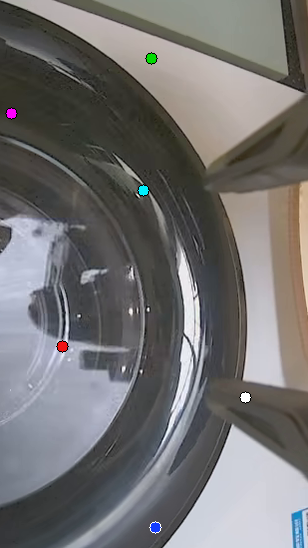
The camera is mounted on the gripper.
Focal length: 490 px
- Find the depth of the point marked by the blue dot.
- 41.2 cm
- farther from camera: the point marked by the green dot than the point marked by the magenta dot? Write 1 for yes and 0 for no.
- 1
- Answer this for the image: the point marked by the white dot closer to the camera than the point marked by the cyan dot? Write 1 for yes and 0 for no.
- 1
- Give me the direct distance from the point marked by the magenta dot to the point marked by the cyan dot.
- 13.0 cm
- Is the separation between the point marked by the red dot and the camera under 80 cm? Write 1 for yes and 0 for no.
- 1
